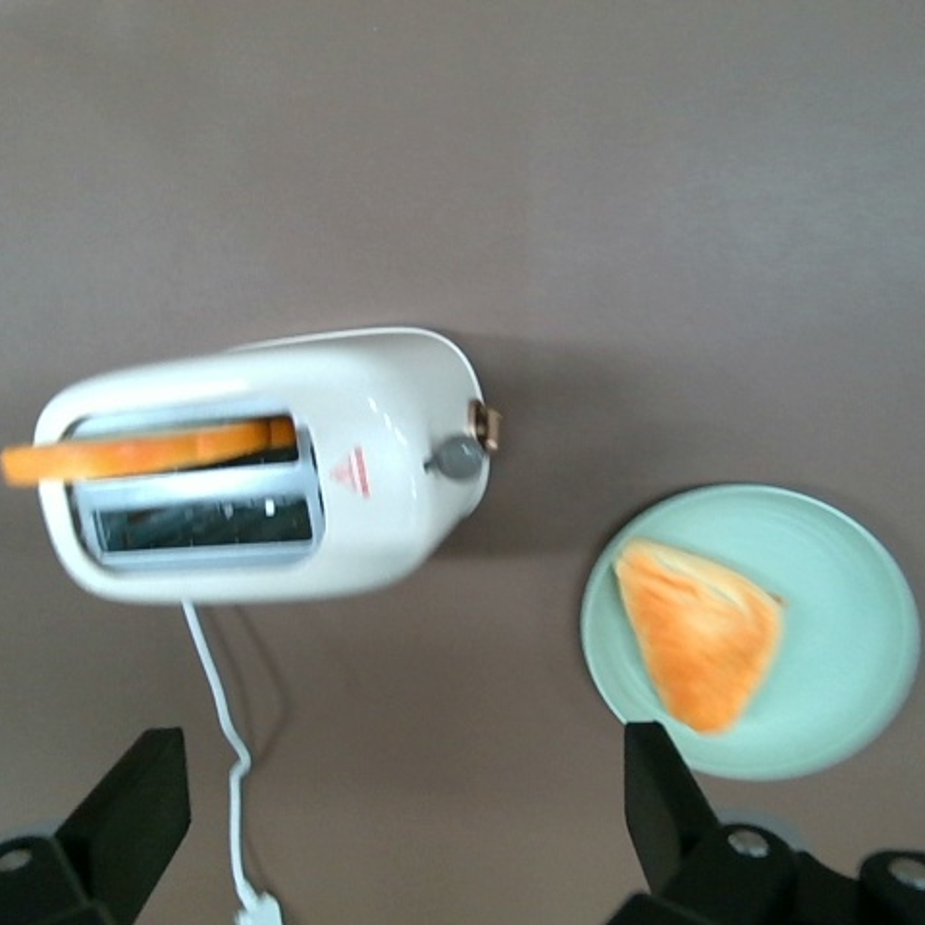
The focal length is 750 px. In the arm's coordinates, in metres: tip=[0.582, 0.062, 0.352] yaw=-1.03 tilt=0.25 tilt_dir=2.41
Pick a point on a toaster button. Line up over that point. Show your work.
Toaster button: at (455, 457)
Spot straight below the gripper: (576, 437)
Error right in the picture ≈ -0.045 m
Error up in the picture ≈ 0.013 m (measured in the arm's xy plane; from this camera angle, the point appears below the landing spot)
Picture right, in the arm's axes = (cos(yaw), sin(yaw)) = (cos(-1.03), sin(-1.03)) = (0.515, -0.857)
Picture up, in the arm's axes = (-sin(yaw), cos(yaw)) = (0.857, 0.515)
Move = error right × picture right + error up × picture up = -0.045 × (0.515, -0.857) + 0.013 × (0.857, 0.515) = (-0.012, 0.045) m
Target = tip + move = (0.582, 0.062) + (-0.012, 0.045) = (0.570, 0.107) m
Length of the move = √((-0.012)² + 0.045²) = 0.047 m
Lined up already (within 0.02 m)? 0.047 ≥ 0.02, so no
